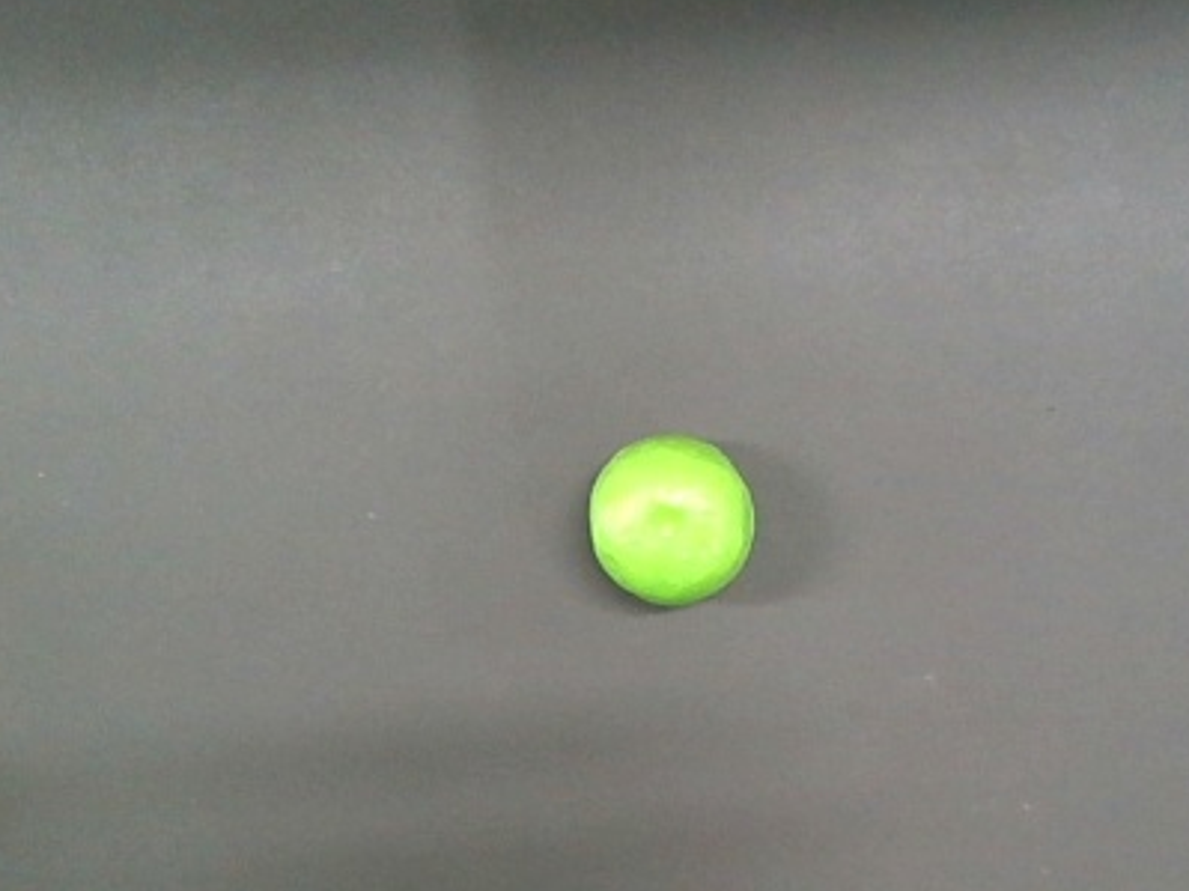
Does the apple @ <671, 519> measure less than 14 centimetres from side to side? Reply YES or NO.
YES.

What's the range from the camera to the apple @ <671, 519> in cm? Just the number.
50.0

